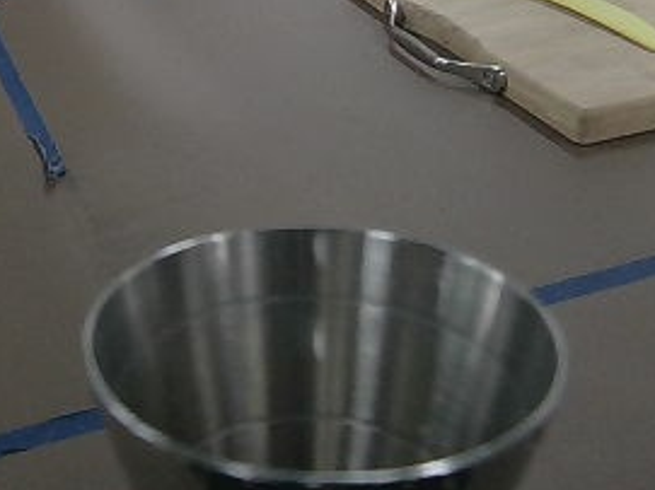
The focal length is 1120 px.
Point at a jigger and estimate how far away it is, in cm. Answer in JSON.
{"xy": [329, 399], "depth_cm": 22.1}
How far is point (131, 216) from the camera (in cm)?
45.1
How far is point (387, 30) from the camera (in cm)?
60.6
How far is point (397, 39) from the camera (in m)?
0.591
